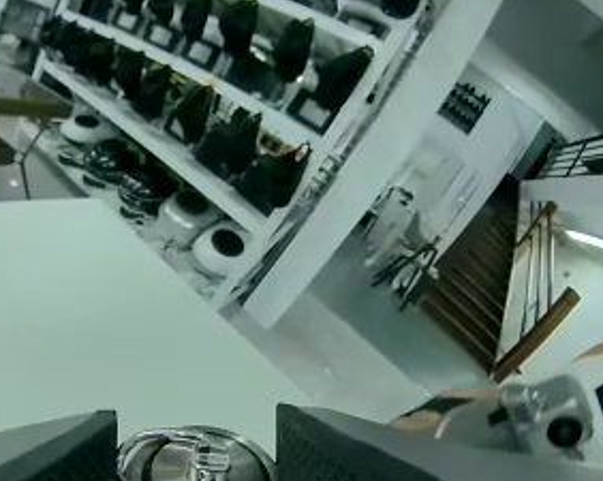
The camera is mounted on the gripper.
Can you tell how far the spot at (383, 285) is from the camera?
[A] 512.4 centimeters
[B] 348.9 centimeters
B
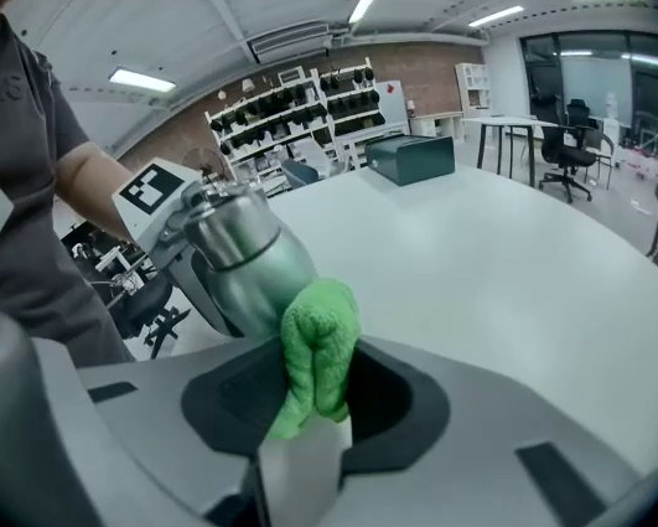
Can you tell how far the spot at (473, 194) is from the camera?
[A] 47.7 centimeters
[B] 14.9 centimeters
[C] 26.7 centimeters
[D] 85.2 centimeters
C
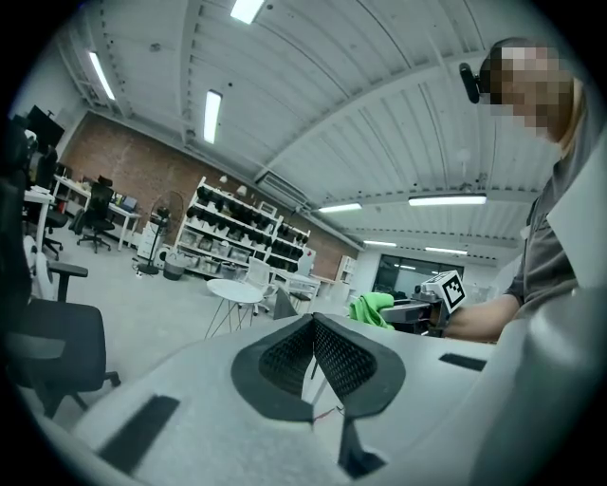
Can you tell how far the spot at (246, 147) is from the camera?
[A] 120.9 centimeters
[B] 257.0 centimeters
B
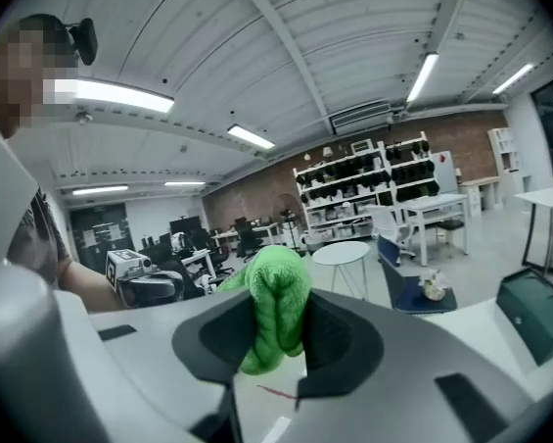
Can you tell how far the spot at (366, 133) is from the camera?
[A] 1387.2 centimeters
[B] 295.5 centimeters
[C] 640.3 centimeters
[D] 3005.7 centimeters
B
